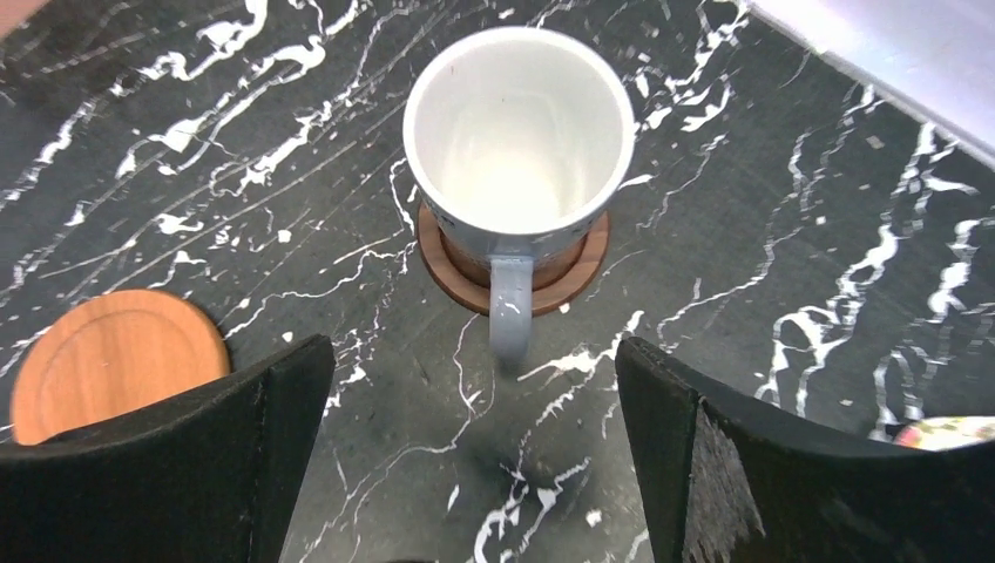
Prompt: For the smooth wood coaster at (x=129, y=351), the stationary target, which direction must the dark brown coaster at (x=568, y=272) be moved horizontally in the image?
Response: Left.

Prompt: fingertips past the smooth wood coaster at (x=129, y=351) after moving the gripper 0.93 in forward?
Response: No.

